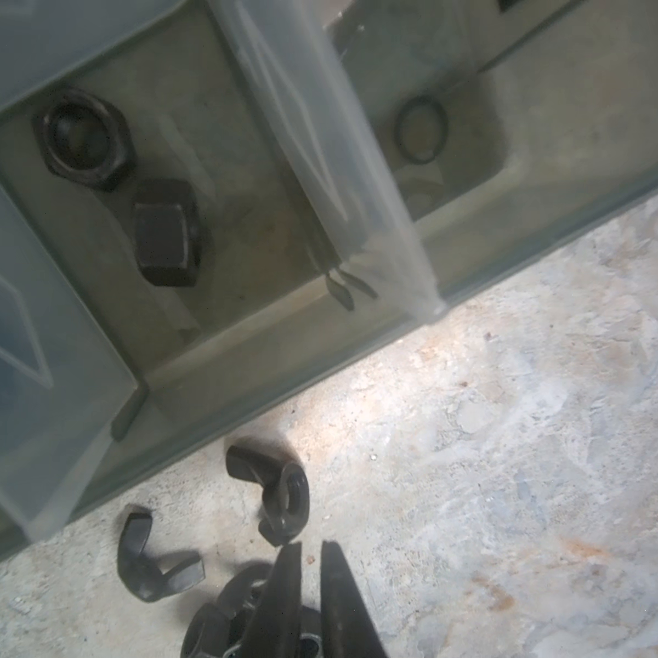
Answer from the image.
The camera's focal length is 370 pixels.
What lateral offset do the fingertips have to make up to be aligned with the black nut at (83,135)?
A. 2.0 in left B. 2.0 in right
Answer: A
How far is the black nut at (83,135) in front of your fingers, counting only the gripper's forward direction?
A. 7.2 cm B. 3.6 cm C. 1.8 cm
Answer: B
